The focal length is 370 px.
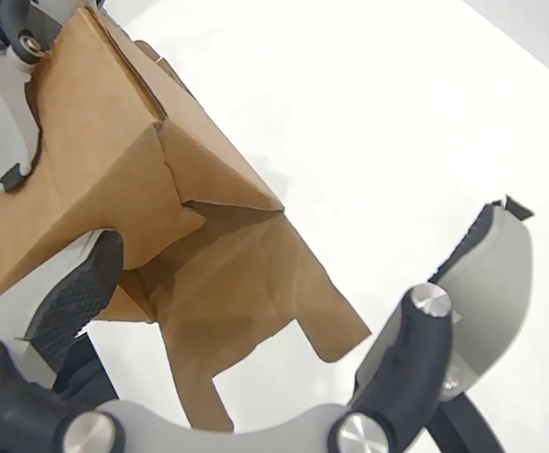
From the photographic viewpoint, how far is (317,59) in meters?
0.445

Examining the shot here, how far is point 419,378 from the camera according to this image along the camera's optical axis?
0.226 feet

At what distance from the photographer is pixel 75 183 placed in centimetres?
9.4

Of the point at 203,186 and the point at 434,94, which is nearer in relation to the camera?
the point at 203,186

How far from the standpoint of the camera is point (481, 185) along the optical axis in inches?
15.71

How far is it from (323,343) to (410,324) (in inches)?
2.07

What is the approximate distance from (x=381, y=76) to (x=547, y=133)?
0.190 m

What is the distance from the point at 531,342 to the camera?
1.198 feet

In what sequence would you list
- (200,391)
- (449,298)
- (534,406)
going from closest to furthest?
(449,298) < (200,391) < (534,406)

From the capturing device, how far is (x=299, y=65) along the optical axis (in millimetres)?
444

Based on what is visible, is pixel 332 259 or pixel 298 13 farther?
pixel 298 13

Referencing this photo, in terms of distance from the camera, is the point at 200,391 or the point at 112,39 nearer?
the point at 112,39

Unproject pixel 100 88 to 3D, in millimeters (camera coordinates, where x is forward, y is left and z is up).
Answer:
(100, 53, 41)

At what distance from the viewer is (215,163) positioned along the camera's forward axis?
11.1cm

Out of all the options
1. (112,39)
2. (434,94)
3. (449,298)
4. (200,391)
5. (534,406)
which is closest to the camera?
(449,298)

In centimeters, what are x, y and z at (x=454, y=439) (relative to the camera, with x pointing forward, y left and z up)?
(8.3, -3.8, -4.6)

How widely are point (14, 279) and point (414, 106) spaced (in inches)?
16.83

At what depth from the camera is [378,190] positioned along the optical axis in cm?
40.5

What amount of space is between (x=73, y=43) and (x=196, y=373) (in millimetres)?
128

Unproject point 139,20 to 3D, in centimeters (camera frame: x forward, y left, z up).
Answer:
(47.6, 19.7, 29.3)

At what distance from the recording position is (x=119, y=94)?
0.312 feet

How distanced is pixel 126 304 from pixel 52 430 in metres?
0.089
